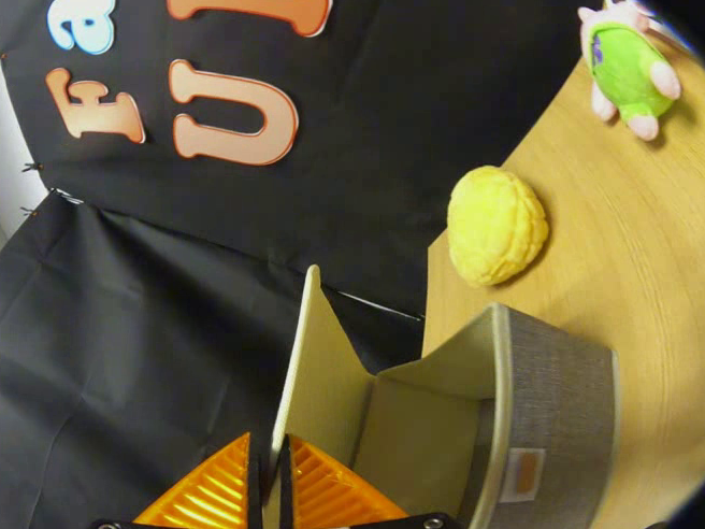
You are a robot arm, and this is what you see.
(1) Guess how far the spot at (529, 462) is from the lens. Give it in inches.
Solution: 5.7 inches.
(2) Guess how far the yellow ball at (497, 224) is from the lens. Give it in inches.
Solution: 16.1 inches.
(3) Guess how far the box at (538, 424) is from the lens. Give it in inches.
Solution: 6.3 inches.
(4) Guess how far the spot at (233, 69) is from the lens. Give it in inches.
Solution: 22.9 inches.
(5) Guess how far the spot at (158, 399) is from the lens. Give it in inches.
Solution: 28.3 inches.
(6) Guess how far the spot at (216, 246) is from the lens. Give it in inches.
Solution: 41.3 inches.
